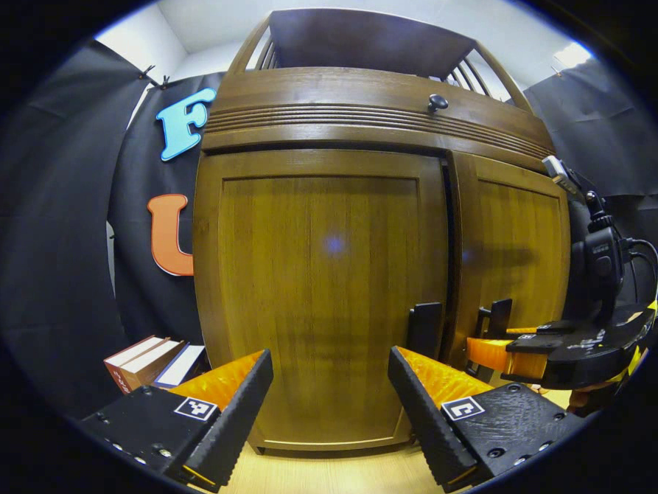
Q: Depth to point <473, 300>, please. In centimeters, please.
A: It's 22 centimetres away.
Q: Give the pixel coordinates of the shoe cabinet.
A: <377, 107>
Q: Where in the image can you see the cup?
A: The camera can't see the cup from here.
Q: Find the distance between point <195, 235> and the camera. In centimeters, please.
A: Maybe 20 centimetres.
